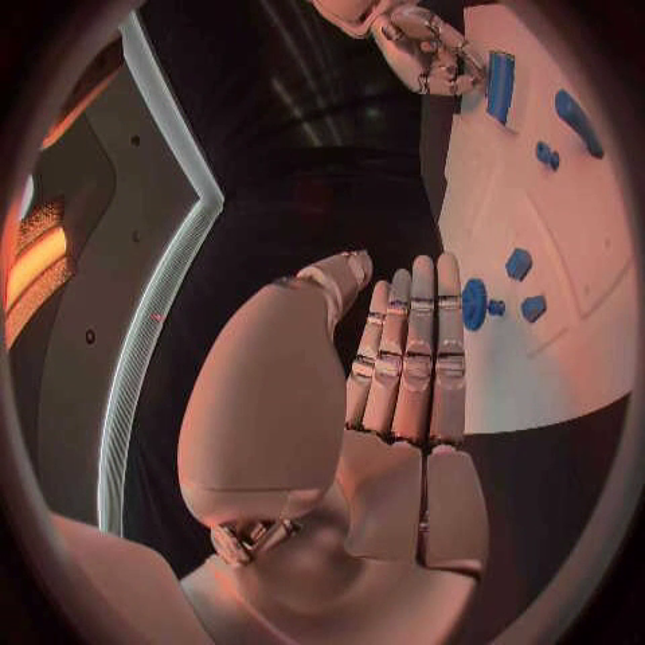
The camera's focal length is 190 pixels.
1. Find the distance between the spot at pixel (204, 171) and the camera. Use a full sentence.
The z-distance from the camera to the spot at pixel (204, 171) is 4.4 ft.
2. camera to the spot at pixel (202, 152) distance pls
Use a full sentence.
The camera depth at the spot at pixel (202, 152) is 4.1 ft.
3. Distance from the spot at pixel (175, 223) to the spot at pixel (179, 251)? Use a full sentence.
The distance separating the spot at pixel (179, 251) and the spot at pixel (175, 223) is roughly 0.7 ft.
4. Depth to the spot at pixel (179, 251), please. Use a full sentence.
The spot at pixel (179, 251) is at a depth of 4.2 ft.
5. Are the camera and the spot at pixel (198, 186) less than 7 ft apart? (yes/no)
Yes.
